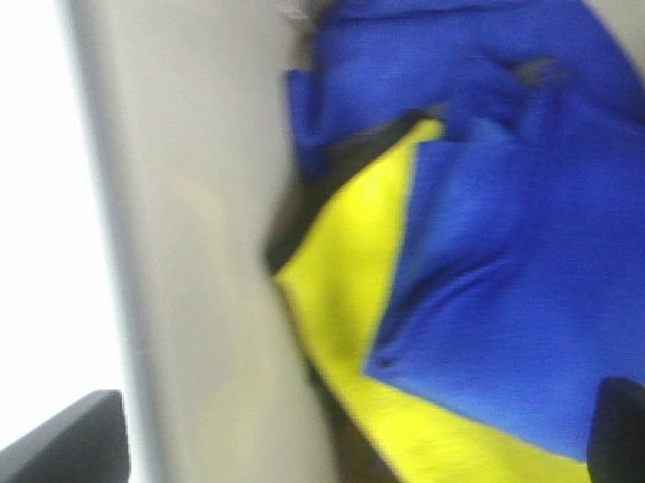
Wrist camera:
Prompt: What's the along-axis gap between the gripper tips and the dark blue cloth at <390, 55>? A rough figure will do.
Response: 209 mm

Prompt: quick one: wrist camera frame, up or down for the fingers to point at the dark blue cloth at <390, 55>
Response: up

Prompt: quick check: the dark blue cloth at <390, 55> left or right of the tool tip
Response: right

